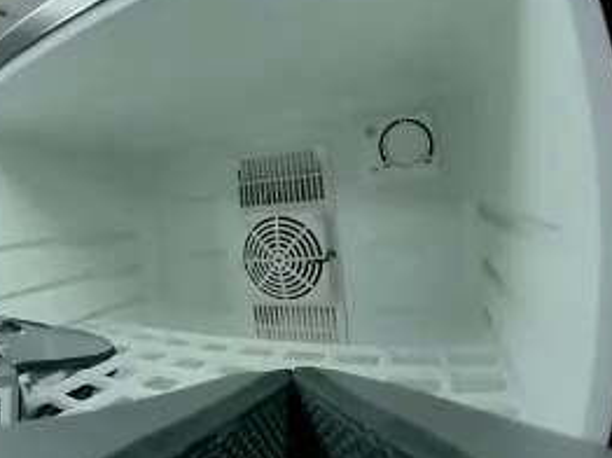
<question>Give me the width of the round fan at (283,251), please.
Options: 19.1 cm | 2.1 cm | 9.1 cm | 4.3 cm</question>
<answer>9.1 cm</answer>
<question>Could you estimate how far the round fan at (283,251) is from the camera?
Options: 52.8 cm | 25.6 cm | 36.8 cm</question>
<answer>36.8 cm</answer>
